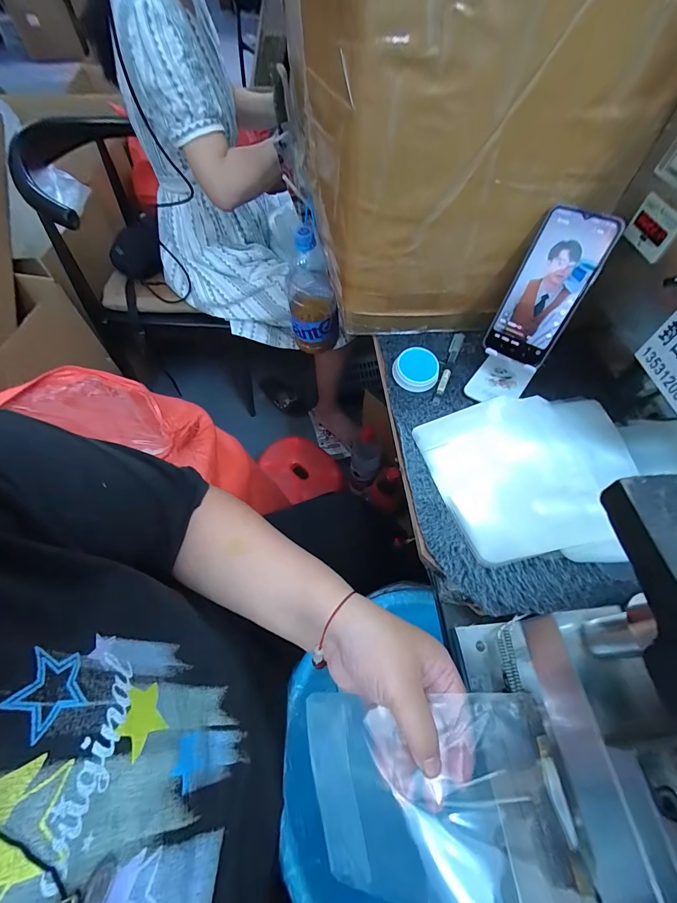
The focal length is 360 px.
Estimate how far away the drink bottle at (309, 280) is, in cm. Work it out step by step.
Opposite edges: (302, 223), (319, 353)
Real size across the line of sight ≈ 25.9 cm
Apparent size = √((319 - 302)² + (353 - 223)²) = 131 px
Distance from the camera = focal length × real size / apparent size = 360 × 25.9 / 131 = 71.2 cm
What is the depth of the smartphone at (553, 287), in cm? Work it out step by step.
Opposite edges: (592, 212), (515, 362)
Real size across the line of sight ≈ 19.5 cm
Apparent size = √((592 - 515)² + (362 - 212)²) = 169 px
Distance from the camera = focal length × real size / apparent size = 360 × 19.5 / 169 = 41.5 cm
